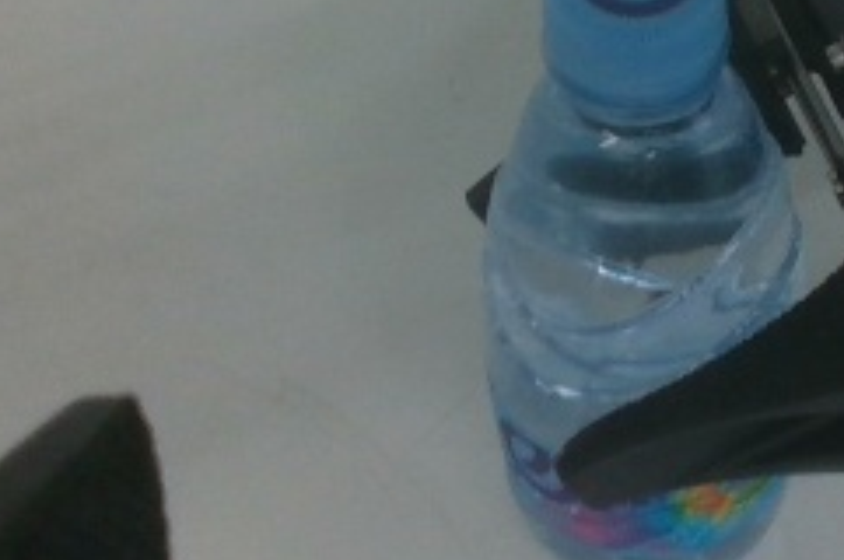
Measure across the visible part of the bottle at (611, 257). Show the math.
Actual size ~ 5.9 cm
Edge pixels: (485, 257), (800, 257)
Apparent size = 800 - 485 = 315 px
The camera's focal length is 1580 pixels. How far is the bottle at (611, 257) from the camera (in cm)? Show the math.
Distance = focal length * actual size / apparent size = 1580 * 5.9 / 315 = 29.6 cm
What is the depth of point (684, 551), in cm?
34.9
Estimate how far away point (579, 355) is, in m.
0.298
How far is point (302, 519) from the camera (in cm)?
37.7
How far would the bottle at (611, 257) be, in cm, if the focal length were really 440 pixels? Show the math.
Distance = focal length * actual size / apparent size = 440 * 5.9 / 315 = 8.2 cm
